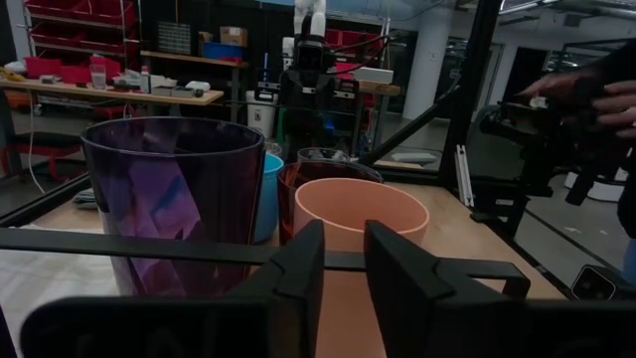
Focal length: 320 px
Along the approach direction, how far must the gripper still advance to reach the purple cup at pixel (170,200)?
4 cm
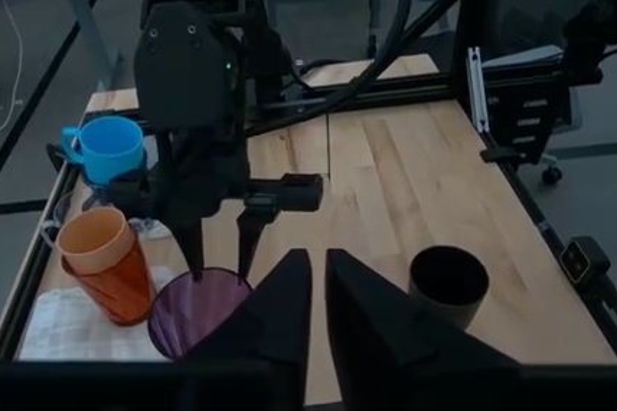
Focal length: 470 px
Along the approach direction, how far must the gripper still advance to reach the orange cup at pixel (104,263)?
35 cm
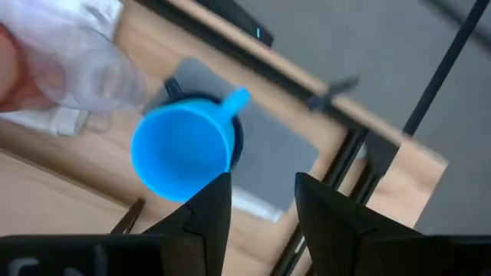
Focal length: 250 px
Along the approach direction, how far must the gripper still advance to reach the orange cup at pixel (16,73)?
11 cm
